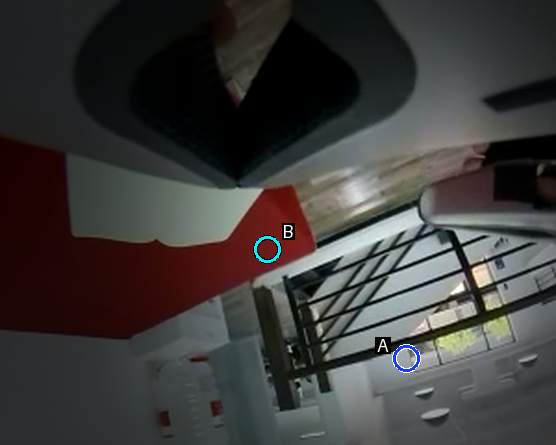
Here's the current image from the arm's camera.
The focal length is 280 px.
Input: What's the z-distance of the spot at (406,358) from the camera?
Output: Looks like 18.3 feet.
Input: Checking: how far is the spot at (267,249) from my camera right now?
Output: Roughly 2.2 feet.
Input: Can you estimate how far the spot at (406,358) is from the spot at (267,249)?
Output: Straight line: 21.1 feet.
